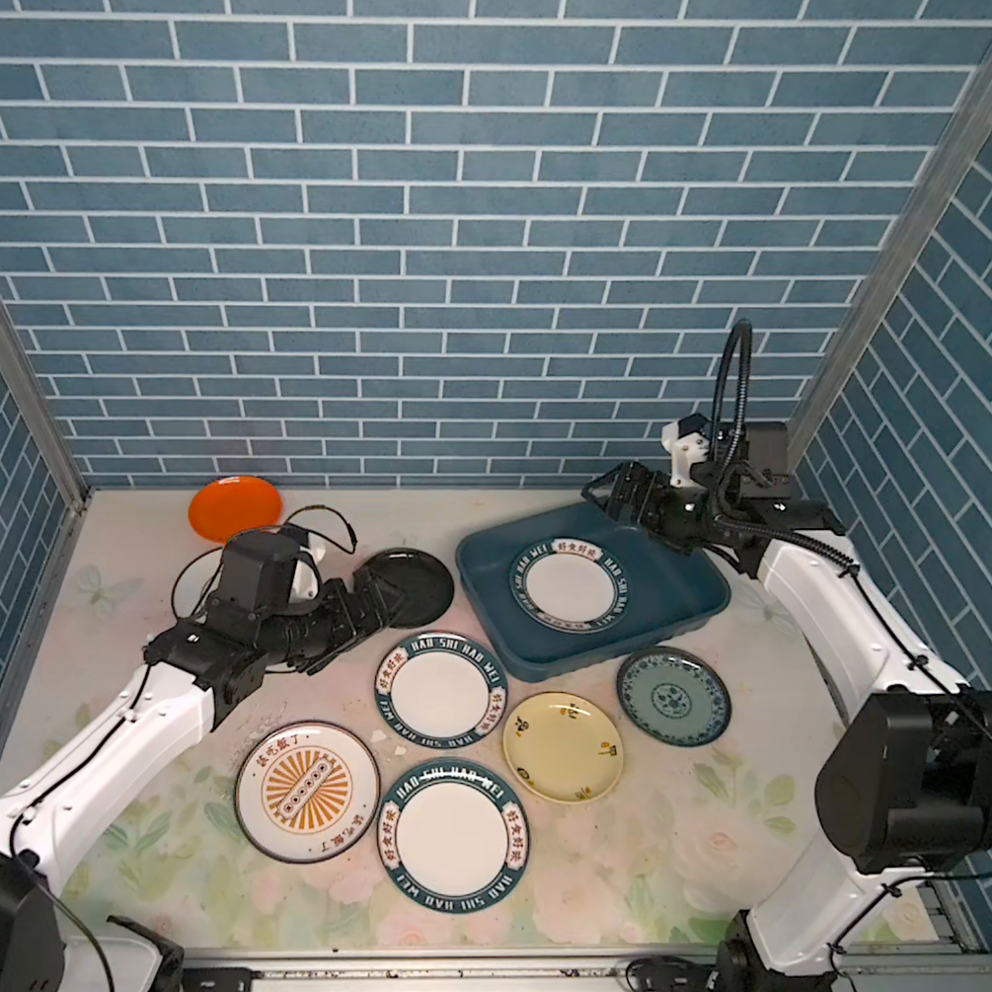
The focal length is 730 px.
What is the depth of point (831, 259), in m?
0.974
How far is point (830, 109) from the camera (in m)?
0.833
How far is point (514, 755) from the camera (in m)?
0.929
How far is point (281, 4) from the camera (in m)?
0.755
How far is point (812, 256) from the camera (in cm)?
96.4
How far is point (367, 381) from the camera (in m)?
1.127
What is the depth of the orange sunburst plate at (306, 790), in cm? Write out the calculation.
Physical size ≈ 17.4 cm
Edges: (254, 842), (358, 738)
Size in pixels = √((358 − 254)² + (842 − 738)²) = 147 px
Distance = focal length × physical size ÷ size in pixels = 730 × 17.4 ÷ 147 = 86.4 cm
